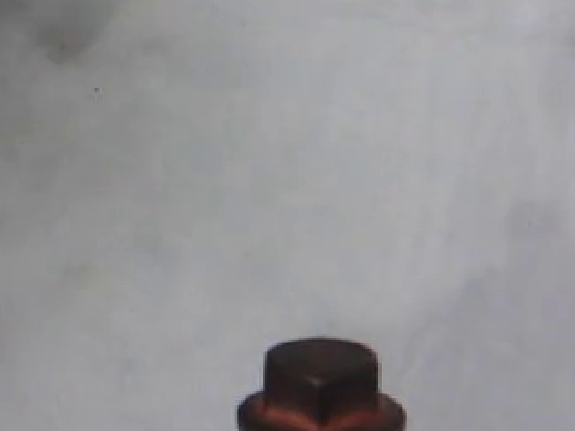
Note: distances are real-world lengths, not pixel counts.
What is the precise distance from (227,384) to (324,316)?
0.101 feet

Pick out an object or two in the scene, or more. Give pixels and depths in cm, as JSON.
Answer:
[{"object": "bolt", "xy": [320, 399], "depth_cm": 9.5}]

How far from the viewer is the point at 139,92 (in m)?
0.246

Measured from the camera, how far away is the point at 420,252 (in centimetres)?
23.6

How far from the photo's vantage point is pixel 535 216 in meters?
0.237

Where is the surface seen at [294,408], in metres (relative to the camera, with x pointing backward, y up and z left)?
(-0.098, -0.021, -0.001)

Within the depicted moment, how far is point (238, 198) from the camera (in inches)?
9.47

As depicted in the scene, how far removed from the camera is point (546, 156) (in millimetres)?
239

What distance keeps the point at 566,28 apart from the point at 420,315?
0.289ft

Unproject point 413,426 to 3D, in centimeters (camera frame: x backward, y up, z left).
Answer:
(-22.8, -5.5, -3.3)

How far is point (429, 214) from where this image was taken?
23.8cm

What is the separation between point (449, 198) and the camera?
238mm

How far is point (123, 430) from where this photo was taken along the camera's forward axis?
23.1cm

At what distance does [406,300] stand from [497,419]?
3.8cm

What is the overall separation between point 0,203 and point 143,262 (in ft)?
0.135
